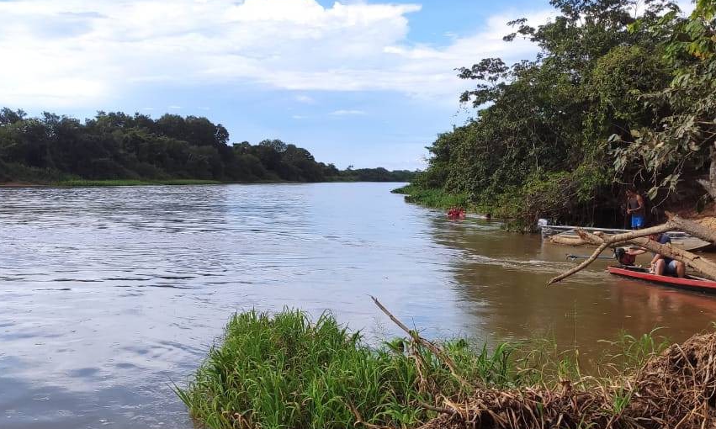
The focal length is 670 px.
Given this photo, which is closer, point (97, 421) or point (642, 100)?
point (97, 421)

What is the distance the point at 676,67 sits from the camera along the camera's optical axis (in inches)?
330

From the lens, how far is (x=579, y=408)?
3.19m

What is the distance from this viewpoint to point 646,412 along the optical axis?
3205mm

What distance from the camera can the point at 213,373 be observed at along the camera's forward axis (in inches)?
214

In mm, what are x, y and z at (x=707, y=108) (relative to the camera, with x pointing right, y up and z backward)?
(3504, 1064, -6789)

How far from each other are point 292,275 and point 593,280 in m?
5.48

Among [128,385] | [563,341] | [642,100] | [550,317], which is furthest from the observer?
[642,100]

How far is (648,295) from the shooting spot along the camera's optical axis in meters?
10.5

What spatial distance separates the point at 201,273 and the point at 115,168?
2713 inches

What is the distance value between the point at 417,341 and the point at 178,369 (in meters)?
3.11

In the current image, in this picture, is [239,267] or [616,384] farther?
[239,267]

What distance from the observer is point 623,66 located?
18.2m

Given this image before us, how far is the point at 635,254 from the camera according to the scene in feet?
45.5

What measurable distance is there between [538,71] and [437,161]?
21137mm

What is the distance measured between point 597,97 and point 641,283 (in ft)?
30.0

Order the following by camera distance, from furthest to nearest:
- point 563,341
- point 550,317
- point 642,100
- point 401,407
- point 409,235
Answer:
point 409,235
point 642,100
point 550,317
point 563,341
point 401,407

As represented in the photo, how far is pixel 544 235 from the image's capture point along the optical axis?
1851 centimetres

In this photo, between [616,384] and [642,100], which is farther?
[642,100]

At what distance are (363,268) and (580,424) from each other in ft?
33.9

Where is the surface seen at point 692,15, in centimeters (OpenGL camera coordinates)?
(354, 210, -720)

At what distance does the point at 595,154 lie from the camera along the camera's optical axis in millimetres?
18634

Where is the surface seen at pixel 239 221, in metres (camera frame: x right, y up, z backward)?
(-4.64, -0.29, -25.96)
